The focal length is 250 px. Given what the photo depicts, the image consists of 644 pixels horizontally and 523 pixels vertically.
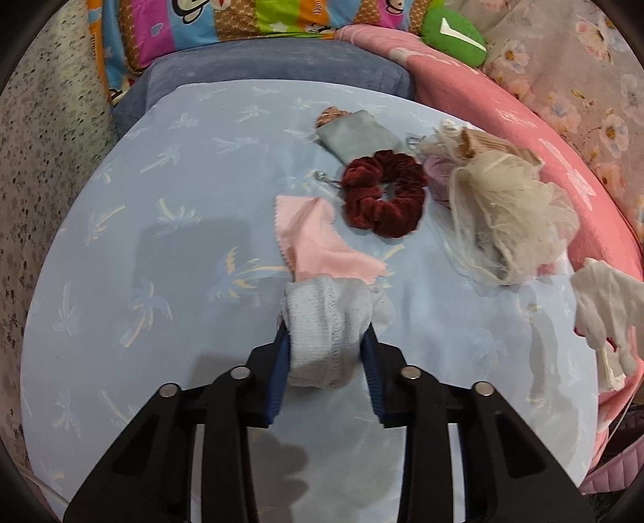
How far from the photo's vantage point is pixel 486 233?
0.177 meters

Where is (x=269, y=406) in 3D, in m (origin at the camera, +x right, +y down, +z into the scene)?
(-0.018, 0.045, 0.067)

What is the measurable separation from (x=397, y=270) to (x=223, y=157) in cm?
19.1

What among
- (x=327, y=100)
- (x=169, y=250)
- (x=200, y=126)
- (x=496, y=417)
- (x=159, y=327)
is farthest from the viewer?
(x=327, y=100)

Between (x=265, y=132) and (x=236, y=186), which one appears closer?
(x=236, y=186)

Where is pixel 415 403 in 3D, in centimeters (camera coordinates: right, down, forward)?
(2.7, 4.2, 6.3)

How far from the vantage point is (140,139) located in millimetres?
220

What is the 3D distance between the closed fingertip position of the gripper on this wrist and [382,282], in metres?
0.060

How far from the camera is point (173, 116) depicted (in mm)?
250

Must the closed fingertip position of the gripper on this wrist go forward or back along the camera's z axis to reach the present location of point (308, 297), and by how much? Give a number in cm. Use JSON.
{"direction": "back", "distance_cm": 2.3}

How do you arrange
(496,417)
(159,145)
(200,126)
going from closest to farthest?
(496,417), (159,145), (200,126)

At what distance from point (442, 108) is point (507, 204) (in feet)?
1.807

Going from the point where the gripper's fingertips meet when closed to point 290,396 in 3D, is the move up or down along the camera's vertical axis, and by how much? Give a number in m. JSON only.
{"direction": "down", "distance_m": 0.041}

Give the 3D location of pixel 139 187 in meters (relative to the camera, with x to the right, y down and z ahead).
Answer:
(-0.183, -0.074, 0.181)

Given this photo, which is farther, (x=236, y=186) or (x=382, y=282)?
(x=236, y=186)

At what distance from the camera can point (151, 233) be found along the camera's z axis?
0.160 m

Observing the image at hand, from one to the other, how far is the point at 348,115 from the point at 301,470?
11.96 inches

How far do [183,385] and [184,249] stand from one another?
0.095 m

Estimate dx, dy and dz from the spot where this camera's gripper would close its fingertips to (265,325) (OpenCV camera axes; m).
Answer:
(-0.037, 0.003, 0.014)

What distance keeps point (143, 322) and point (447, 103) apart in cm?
73.5

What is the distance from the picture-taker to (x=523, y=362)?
0.153 m

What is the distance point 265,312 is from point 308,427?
75 millimetres

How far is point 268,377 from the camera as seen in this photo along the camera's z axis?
0.254ft

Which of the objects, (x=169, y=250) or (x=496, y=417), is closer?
(x=496, y=417)

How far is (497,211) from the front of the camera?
0.160 meters

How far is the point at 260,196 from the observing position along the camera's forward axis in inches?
7.56

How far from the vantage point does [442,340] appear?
0.156 metres
